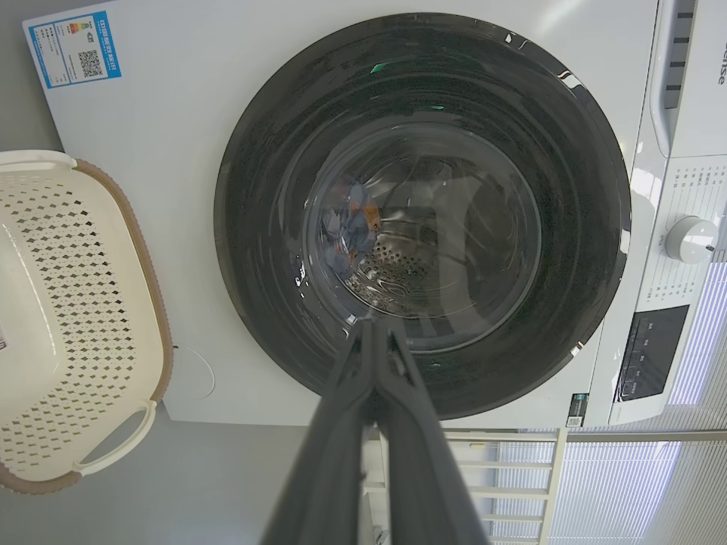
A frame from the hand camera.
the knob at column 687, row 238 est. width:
5 centimetres.
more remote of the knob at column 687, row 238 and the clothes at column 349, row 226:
The clothes.
